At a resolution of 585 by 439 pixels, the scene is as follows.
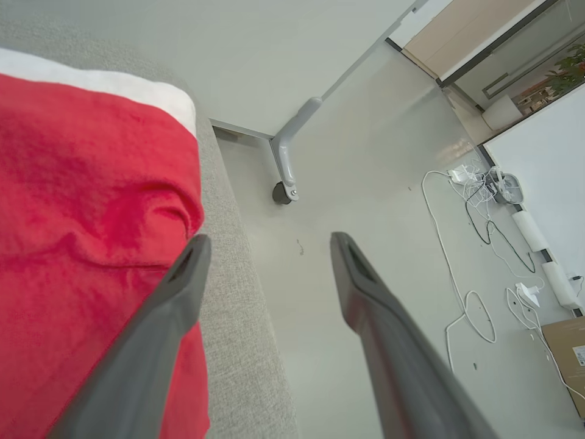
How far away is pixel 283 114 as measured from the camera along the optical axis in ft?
2.598

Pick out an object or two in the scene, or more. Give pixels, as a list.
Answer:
- floor (387, 182)

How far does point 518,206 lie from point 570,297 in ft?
2.532

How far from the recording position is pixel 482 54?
113.01 inches

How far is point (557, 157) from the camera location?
2.534 meters

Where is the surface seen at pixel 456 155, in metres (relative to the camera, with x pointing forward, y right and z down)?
(2.471, 1.267, -0.495)

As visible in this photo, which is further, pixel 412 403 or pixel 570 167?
pixel 570 167

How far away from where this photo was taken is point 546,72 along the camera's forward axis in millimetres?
3014

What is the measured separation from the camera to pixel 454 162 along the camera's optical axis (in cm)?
238.2

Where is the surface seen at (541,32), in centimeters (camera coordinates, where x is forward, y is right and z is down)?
(279.5, 220.8, -166.6)

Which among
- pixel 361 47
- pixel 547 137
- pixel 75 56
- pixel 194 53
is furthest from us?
pixel 547 137

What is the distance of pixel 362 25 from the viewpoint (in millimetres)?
618

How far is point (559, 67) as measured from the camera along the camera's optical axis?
9.592ft

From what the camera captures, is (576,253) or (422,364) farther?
(576,253)

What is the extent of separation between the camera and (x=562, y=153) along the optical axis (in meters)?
2.508

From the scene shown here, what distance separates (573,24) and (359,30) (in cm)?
338.6

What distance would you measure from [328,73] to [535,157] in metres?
2.717

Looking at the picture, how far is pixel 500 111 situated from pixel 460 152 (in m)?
1.224
